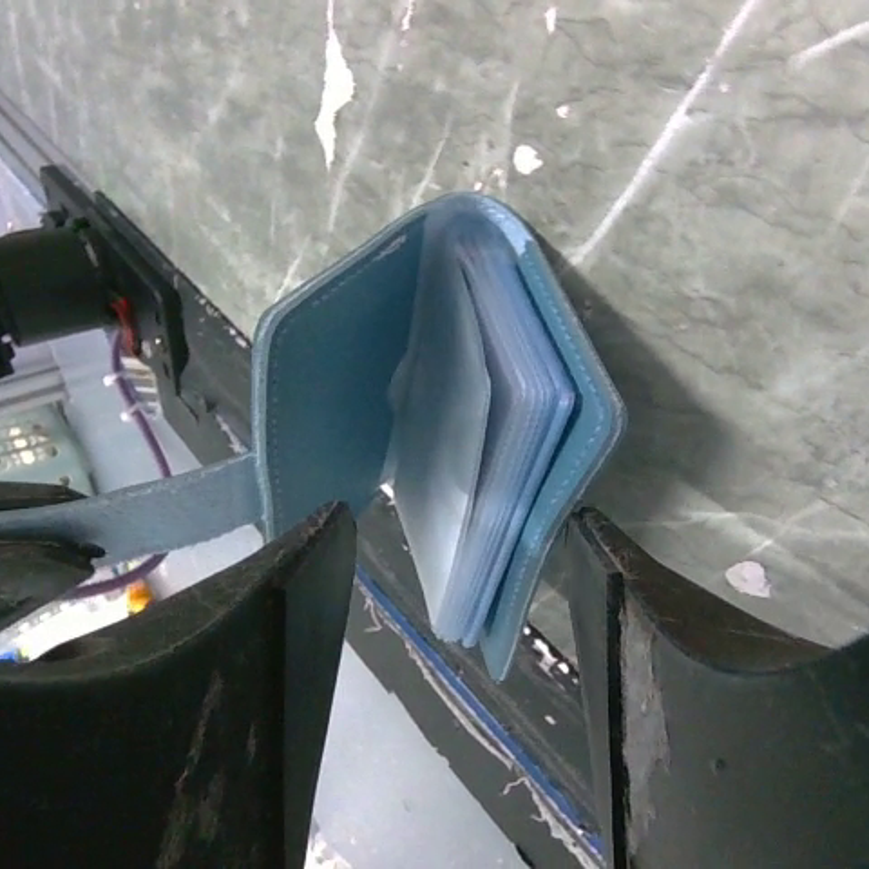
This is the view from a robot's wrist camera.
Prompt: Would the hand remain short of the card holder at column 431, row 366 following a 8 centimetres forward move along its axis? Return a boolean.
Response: False

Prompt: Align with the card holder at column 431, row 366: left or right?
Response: Left.

